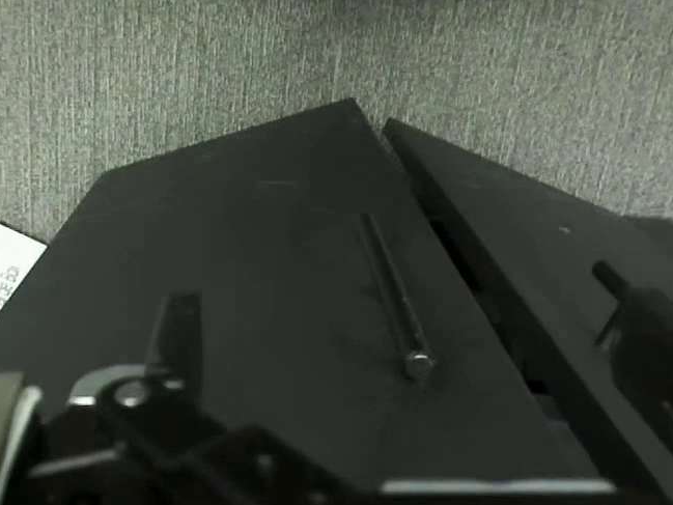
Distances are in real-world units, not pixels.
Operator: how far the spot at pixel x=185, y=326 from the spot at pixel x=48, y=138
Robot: Roughly 41.5 centimeters
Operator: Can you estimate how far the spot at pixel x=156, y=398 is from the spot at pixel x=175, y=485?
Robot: Roughly 2.1 centimeters
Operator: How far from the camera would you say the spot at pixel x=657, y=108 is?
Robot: Roughly 52.0 centimeters
